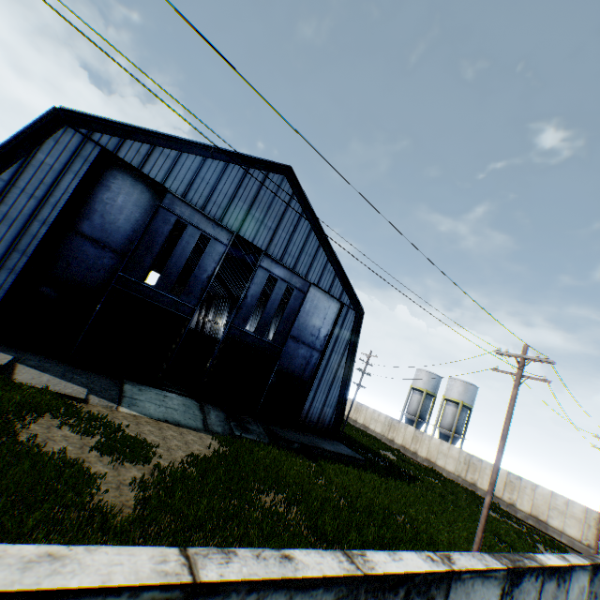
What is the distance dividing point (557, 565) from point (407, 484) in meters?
21.9

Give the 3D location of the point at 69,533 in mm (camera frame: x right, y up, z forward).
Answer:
(-4648, -4724, 6059)

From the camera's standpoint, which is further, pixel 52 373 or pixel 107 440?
pixel 52 373

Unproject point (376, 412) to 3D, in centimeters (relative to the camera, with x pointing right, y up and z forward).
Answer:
(1172, -1732, 4600)

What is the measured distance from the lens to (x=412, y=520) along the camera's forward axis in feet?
48.4

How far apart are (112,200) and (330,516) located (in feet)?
60.3

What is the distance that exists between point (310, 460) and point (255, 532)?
9.02 metres

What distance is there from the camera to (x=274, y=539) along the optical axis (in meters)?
8.48

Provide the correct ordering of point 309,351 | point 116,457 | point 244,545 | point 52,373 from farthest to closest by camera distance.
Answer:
point 309,351
point 52,373
point 116,457
point 244,545

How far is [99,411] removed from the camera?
12.7 m

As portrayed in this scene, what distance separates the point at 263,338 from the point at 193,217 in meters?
9.10

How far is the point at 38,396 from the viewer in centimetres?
1114

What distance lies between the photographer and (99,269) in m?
16.2

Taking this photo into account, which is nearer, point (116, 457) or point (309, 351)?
point (116, 457)

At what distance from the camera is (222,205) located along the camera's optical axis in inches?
755

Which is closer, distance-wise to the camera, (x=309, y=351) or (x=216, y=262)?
(x=216, y=262)

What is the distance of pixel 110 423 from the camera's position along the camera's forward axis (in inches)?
452

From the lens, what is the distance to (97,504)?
7.15m

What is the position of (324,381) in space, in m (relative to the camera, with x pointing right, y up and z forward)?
(2.03, -6.61, 24.47)

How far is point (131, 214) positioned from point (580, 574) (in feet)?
67.5

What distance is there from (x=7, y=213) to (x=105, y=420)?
10.6 metres

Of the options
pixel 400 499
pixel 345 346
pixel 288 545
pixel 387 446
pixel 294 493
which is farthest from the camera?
pixel 387 446

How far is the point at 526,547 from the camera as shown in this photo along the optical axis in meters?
18.9
